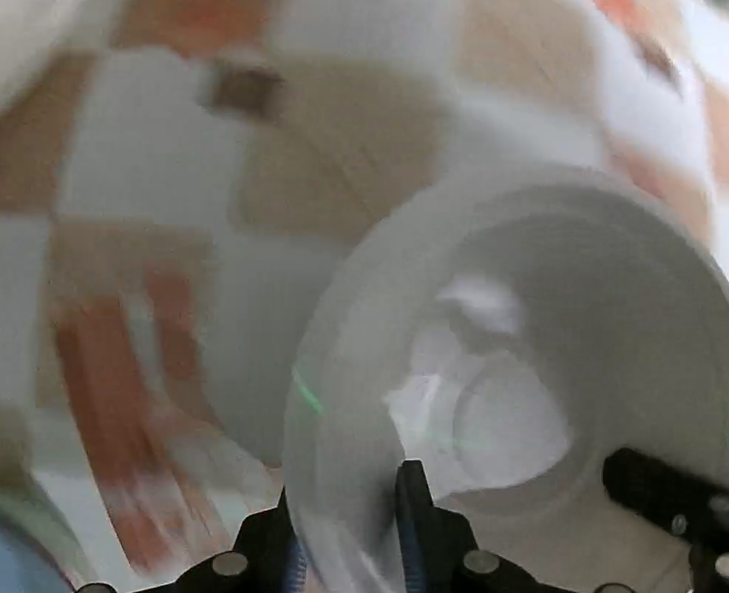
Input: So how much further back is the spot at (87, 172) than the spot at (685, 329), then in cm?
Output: by 2.0 cm
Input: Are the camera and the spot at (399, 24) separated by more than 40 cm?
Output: no
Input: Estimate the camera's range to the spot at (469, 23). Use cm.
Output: Looks like 16.2 cm.
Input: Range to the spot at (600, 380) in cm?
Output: I'd say 13.9 cm.
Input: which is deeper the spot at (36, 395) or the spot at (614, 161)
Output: That would be the spot at (614, 161).
